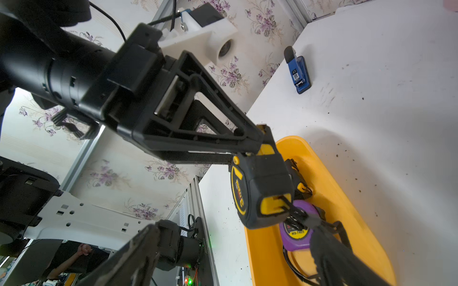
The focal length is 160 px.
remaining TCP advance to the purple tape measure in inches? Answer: The purple tape measure is 3.6 inches ahead.
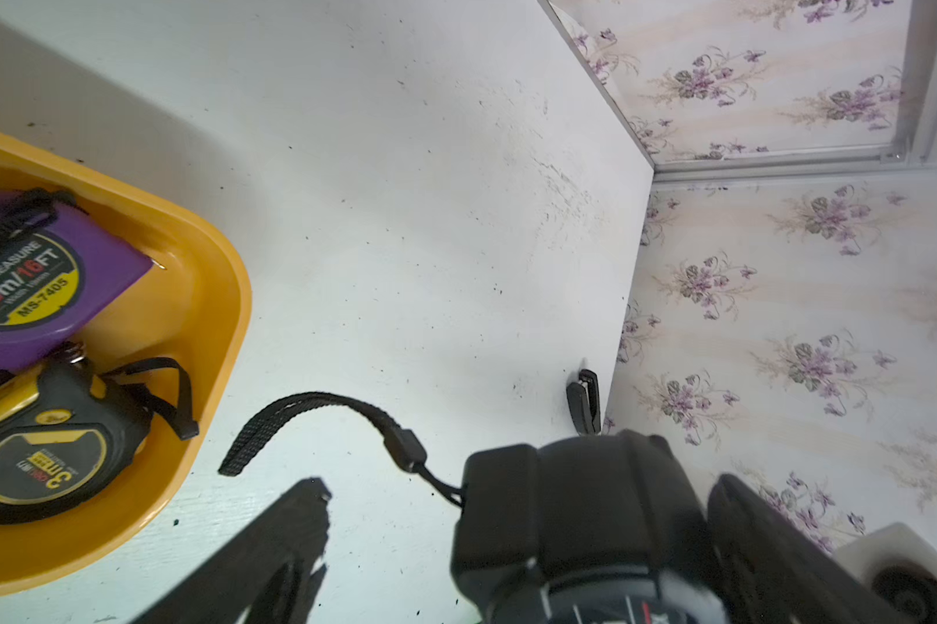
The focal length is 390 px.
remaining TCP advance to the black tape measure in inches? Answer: The black tape measure is 2.7 inches ahead.
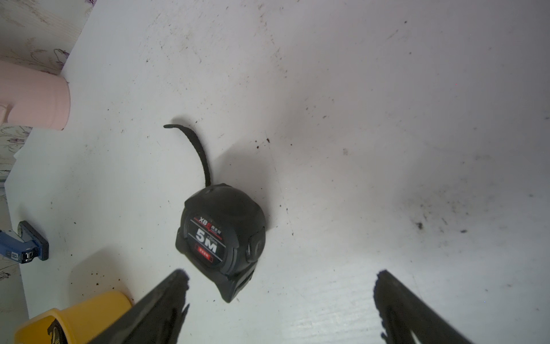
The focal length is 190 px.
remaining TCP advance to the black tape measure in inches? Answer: The black tape measure is 1.6 inches ahead.
